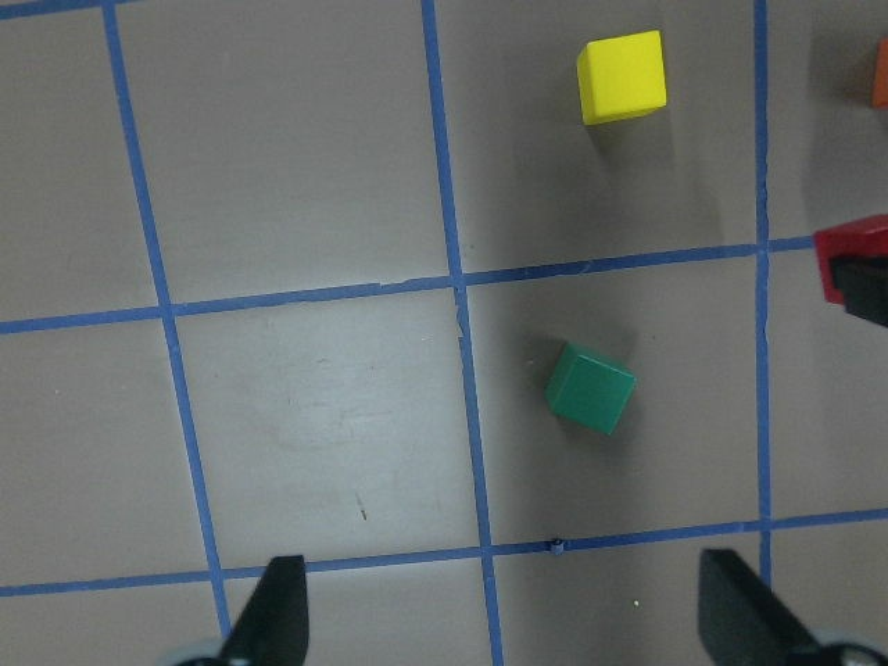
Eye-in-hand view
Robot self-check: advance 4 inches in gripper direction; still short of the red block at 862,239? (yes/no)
yes
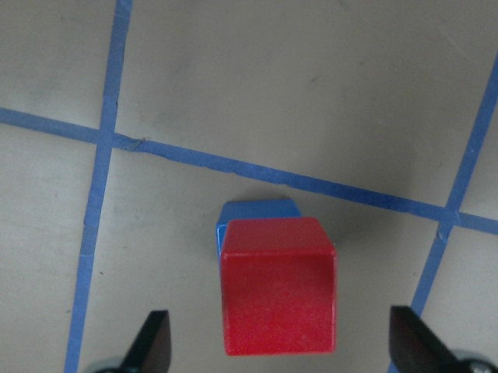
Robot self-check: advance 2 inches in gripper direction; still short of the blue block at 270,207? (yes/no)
yes
